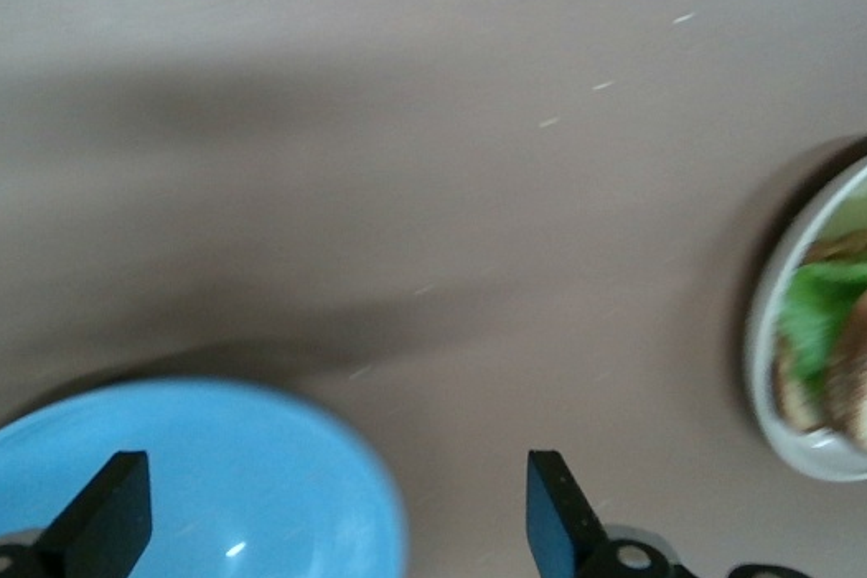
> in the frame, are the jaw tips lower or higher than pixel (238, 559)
Higher.
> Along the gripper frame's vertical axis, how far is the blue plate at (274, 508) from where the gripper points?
Down 0.074 m.
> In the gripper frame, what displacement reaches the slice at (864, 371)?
Right 0.252 m, down 0.026 m, forward 0.152 m.
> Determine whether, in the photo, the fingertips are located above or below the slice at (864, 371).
Below.
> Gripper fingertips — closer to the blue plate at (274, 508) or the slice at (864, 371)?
The blue plate.
